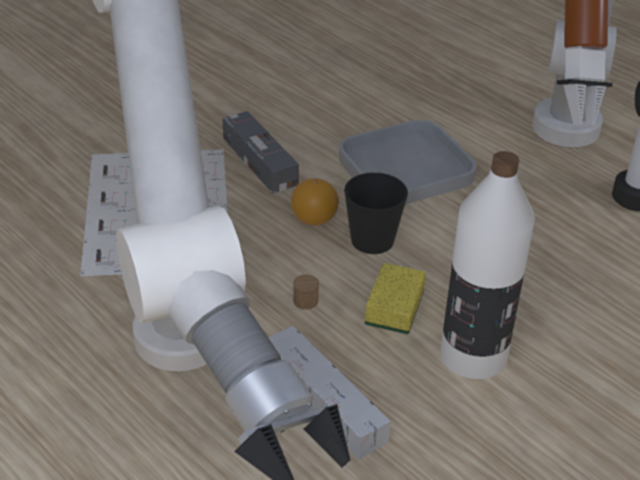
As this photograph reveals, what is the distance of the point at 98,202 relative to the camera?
64.65 inches

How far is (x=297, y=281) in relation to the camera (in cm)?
146.1

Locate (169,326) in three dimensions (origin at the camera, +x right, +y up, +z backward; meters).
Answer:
(-0.189, -0.108, -1.358)

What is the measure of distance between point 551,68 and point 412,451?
2.393ft

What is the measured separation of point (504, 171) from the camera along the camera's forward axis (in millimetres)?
1210

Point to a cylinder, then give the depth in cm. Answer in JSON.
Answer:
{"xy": [305, 291], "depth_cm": 144.8}

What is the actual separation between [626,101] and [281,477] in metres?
1.23

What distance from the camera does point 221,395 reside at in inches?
53.00

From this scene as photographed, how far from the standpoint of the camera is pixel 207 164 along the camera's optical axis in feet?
5.66

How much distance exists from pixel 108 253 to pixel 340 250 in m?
0.33

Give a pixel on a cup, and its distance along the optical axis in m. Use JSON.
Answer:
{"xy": [374, 223], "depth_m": 1.516}

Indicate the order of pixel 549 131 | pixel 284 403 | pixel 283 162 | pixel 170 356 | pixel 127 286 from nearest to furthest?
pixel 284 403 → pixel 127 286 → pixel 170 356 → pixel 283 162 → pixel 549 131

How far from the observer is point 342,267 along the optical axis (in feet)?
5.05

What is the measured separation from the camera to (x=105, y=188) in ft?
5.48

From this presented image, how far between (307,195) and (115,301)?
0.32m

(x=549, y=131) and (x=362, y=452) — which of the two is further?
(x=549, y=131)

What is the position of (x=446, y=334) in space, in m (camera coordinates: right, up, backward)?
(0.160, -0.120, -1.372)

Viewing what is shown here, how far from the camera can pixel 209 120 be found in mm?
1825

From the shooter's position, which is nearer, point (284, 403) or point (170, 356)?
point (284, 403)
